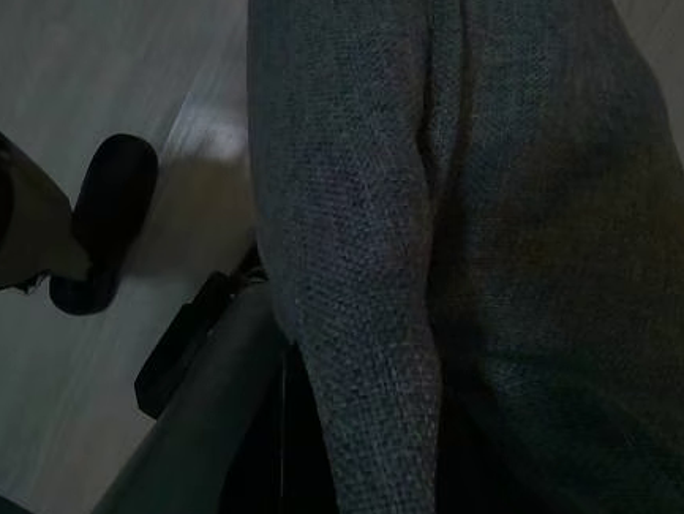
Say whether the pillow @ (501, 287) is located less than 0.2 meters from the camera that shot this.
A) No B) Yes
B)

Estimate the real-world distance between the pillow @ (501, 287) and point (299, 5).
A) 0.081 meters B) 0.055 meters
B)

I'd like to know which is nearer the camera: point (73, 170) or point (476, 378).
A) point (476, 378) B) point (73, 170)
A)

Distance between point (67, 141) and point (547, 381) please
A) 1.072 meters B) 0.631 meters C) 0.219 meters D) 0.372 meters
B)

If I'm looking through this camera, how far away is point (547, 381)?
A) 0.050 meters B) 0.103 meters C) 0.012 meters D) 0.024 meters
B)

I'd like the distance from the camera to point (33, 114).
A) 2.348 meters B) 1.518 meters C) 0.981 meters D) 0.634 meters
D)

